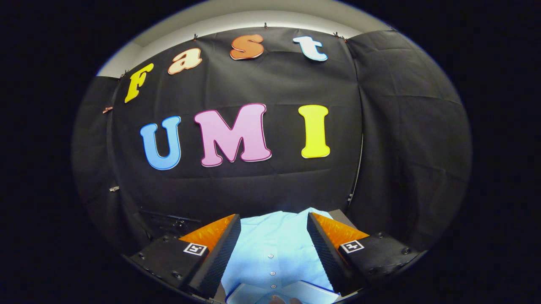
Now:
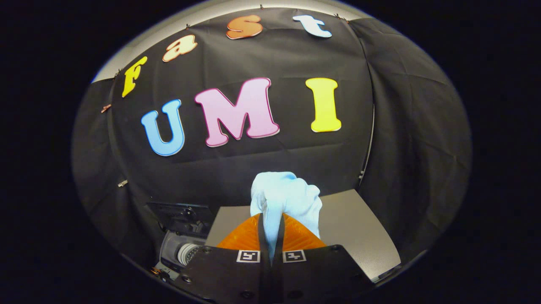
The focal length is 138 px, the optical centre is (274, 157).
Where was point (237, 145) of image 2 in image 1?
[230, 167]
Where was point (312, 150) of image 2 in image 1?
[302, 174]
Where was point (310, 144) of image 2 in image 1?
[300, 169]
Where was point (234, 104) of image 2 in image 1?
[230, 127]
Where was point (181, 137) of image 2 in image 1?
[178, 154]
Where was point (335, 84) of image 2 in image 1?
[326, 111]
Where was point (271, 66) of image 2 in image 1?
[268, 91]
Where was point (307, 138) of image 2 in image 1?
[297, 163]
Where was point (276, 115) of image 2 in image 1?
[269, 140]
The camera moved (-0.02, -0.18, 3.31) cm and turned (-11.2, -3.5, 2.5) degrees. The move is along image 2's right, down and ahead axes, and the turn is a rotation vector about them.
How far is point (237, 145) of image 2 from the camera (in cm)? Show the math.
In image 1: (230, 167)
Lens distortion: small
Corrected for the turn = (230, 167) rotated by (11.2, 3.5, -2.5) degrees = (239, 142)
Disparity in y = 142 - 145 = -3 px, too small to triangulate
Estimated depth ~ 59.7 cm
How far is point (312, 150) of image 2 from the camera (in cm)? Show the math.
In image 1: (302, 174)
Lens distortion: small
Corrected for the turn = (302, 174) rotated by (11.2, 3.5, -2.5) degrees = (311, 146)
Disparity in y = 146 - 150 = -4 px, too small to triangulate
Estimated depth ~ 63.0 cm
